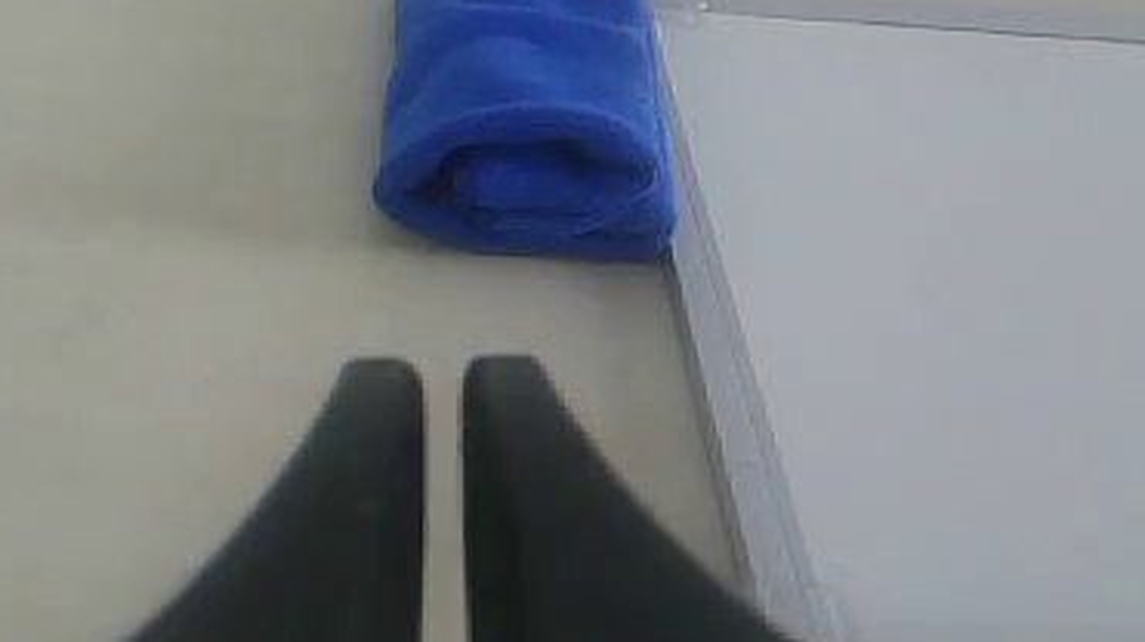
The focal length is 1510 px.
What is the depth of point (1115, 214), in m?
0.472
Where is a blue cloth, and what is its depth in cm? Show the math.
Pixel: (523, 75)
Endpoints: (393, 69), (658, 69)
Size in pixels = 658 − 393 = 265 px
Real size ≈ 7.7 cm
Depth = focal length × real size ÷ size in pixels = 1510 × 7.7 ÷ 265 = 43.9 cm
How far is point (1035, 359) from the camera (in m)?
0.413
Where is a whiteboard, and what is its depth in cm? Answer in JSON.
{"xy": [1010, 310], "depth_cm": 42.9}
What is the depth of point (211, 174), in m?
0.439
